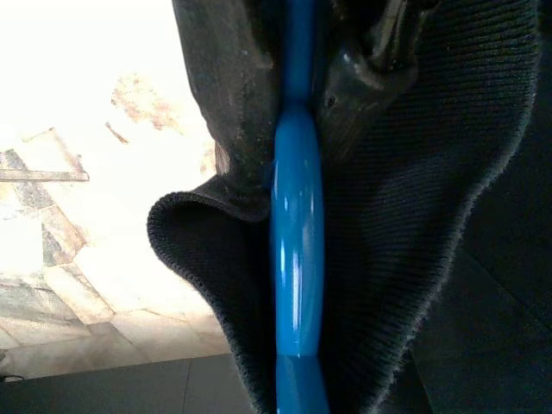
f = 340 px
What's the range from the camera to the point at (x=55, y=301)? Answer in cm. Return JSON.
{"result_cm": 117.6}
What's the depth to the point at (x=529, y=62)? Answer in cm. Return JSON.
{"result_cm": 7.4}
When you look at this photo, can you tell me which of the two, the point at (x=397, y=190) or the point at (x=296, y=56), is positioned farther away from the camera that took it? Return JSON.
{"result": "point at (x=397, y=190)"}
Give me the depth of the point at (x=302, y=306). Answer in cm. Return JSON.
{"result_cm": 6.7}
